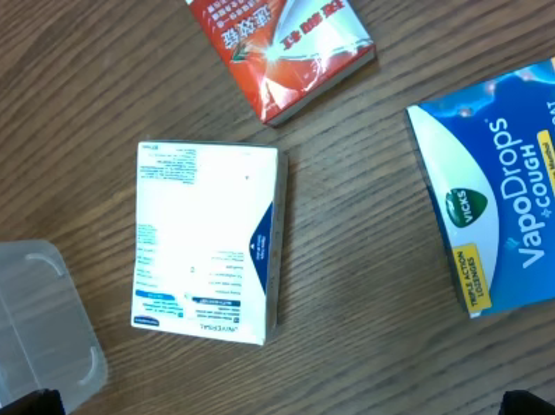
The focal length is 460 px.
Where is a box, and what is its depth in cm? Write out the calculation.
Position in the image: (509, 134)
Edge pixels: (493, 80), (554, 296)
Size in the image = √((554 − 493)² + (296 − 80)²) = 224 px
Actual size ≈ 11.0 cm
Distance = focal length × actual size ÷ size in the image = 460 × 11.0 ÷ 224 = 22.6 cm
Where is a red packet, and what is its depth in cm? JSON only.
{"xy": [292, 44], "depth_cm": 23.4}
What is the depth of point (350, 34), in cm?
22.7
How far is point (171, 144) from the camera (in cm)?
24.9
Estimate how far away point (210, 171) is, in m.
0.246
